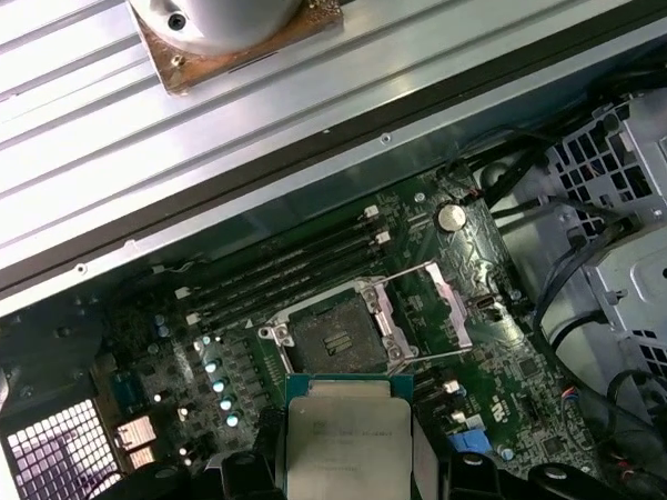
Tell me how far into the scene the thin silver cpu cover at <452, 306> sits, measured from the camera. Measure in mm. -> ~275 mm
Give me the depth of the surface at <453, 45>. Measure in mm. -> ~361 mm
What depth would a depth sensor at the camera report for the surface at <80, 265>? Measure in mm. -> ~178 mm
